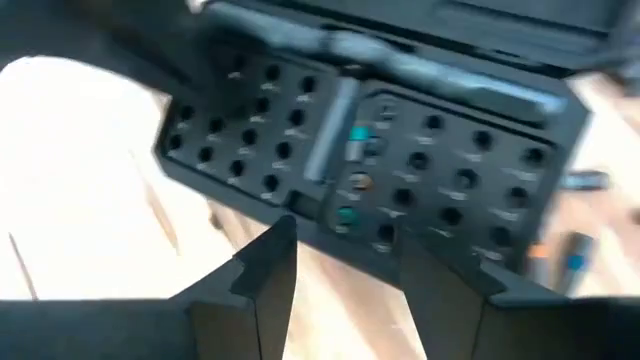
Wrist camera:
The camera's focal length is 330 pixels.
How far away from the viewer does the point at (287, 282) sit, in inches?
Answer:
3.4 inches
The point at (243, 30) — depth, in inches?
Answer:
5.9 inches
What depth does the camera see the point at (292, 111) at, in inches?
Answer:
5.5 inches
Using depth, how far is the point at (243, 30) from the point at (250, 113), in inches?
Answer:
1.6 inches
